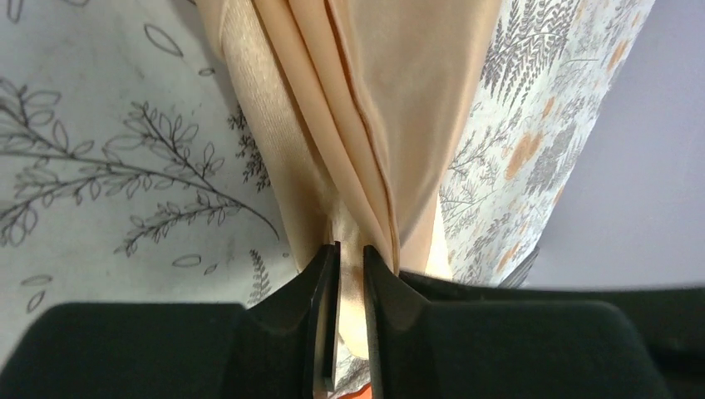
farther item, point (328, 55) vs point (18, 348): Point (328, 55).
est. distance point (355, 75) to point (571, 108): 386 mm.
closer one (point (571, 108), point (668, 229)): Point (571, 108).
